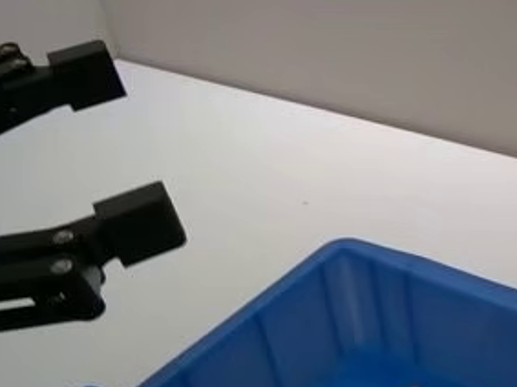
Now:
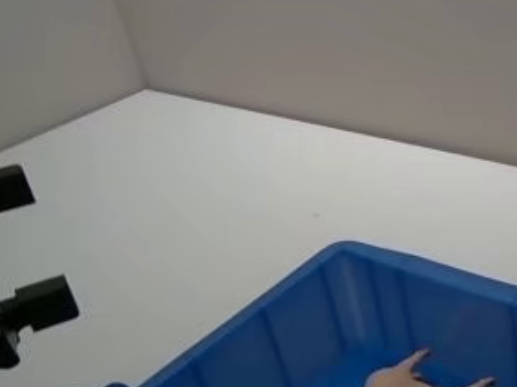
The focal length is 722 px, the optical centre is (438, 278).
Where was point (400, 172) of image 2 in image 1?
[398, 161]
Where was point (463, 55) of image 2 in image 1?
[469, 40]
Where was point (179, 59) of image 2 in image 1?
[162, 31]
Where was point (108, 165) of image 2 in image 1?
[84, 142]
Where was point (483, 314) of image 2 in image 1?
[498, 325]
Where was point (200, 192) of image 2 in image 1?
[183, 175]
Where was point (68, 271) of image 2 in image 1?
hidden
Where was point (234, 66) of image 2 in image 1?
[221, 41]
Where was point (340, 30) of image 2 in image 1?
[337, 7]
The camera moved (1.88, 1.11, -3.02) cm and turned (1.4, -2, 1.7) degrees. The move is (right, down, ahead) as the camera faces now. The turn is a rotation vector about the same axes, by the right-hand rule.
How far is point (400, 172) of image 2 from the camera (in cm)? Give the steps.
In image 1: (398, 161)
Lens distortion: small
Corrected for the turn = (398, 161) rotated by (-1.4, 2, -1.7) degrees = (420, 180)
Parallax in x = 420 − 400 = 20 px
Pixels from centre = 420 − 438 = -18 px
Depth = (focal length × move right − pixels from centre × move ahead) ÷ parallax = (722 × 1.88 − (-18) × (-3.02)) ÷ 20 = (1357.36 − 54.36) ÷ 20 = 1303 ÷ 20 = 65.2 cm
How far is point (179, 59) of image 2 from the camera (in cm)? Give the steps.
In image 1: (162, 31)
Lens distortion: small
Corrected for the turn = (162, 31) rotated by (-1.4, 2, -1.7) degrees = (186, 61)
Parallax in x = 186 − 179 = 7 px, too small to triangulate
Estimated depth ≈ 86.8 cm
